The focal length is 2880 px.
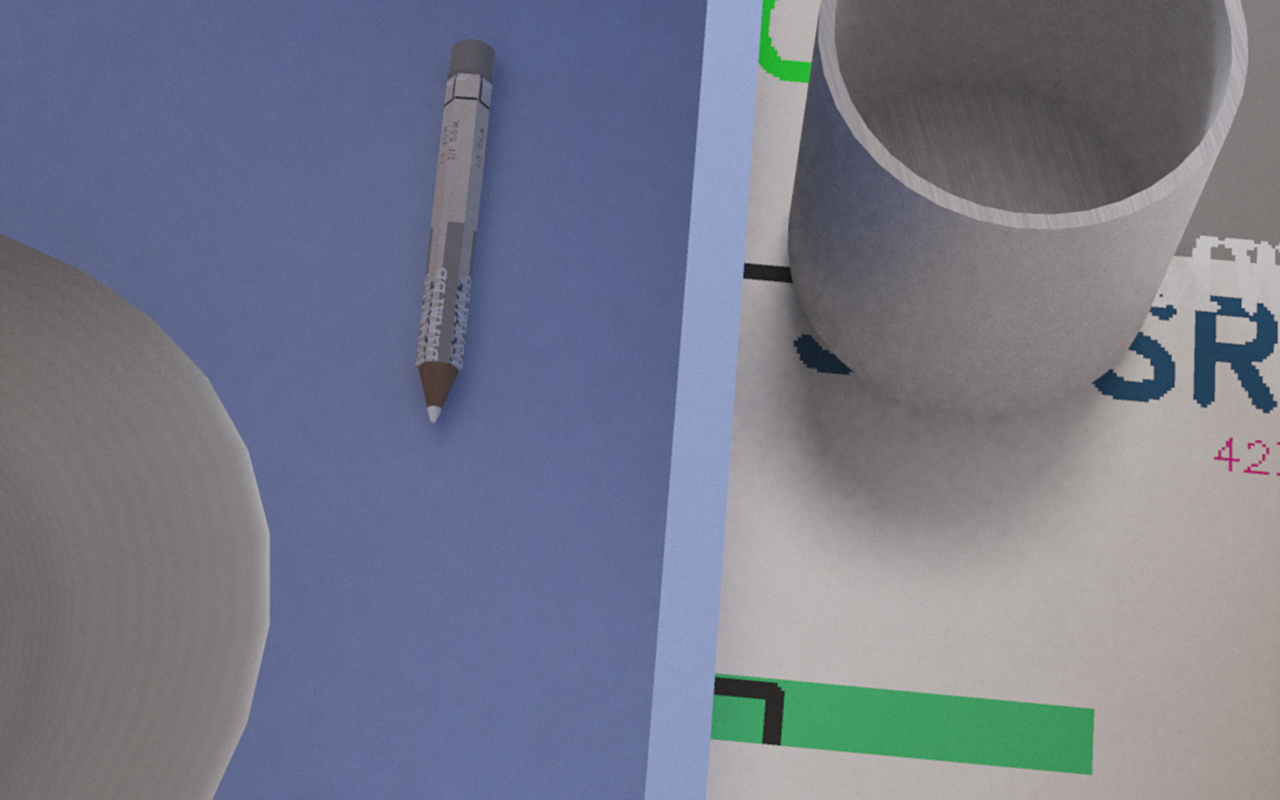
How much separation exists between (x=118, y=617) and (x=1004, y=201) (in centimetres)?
24.2

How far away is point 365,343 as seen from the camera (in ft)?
1.994

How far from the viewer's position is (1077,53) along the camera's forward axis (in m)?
0.608

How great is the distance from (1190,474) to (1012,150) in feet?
0.267

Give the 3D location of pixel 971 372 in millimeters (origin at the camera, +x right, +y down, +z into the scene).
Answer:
(67, -6, 585)

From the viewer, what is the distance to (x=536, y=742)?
576 millimetres

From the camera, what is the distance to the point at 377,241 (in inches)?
24.29

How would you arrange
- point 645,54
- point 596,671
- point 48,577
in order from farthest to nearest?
point 645,54
point 596,671
point 48,577

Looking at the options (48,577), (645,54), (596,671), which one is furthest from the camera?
(645,54)

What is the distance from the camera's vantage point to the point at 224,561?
1.520 feet

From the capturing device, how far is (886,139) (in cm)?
62.7

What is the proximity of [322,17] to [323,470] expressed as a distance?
107 millimetres

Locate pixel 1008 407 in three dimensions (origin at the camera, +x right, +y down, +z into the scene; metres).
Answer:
(0.077, 0.002, 0.603)

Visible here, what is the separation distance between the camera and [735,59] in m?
0.445

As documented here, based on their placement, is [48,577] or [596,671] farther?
[596,671]

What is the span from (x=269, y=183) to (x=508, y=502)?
90mm

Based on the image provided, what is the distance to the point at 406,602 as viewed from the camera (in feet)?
1.924

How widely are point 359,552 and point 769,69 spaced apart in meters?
0.143

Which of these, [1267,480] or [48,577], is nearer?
[48,577]

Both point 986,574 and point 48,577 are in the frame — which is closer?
point 48,577

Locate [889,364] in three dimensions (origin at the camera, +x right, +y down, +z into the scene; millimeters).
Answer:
(52, -7, 596)

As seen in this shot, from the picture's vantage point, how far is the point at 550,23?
0.638 m

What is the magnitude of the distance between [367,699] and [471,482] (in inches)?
2.00
